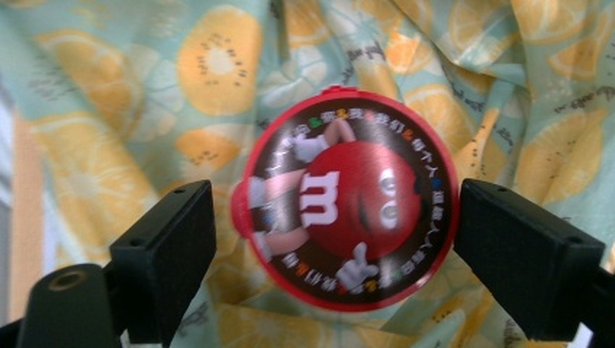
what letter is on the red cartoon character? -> It has a white lowercase letter m on it.
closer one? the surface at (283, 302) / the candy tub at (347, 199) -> The candy tub at (347, 199) is nearer the lens.
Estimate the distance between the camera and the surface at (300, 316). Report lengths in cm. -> Roughly 13.9 cm.
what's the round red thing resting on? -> a fruit-print cloth
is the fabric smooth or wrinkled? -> wrinkled
